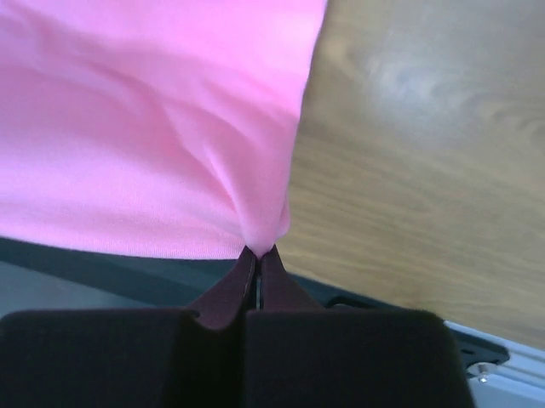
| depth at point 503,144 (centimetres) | 19.8 |
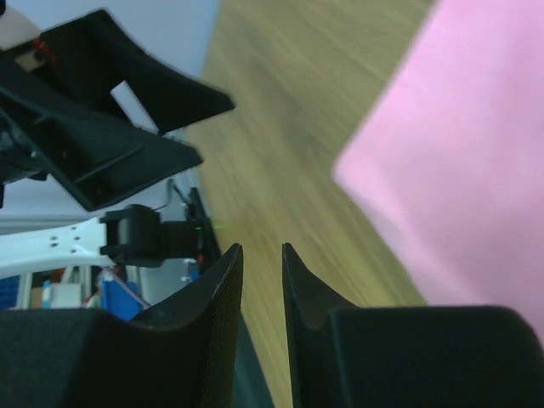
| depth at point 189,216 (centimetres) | 55.9 |
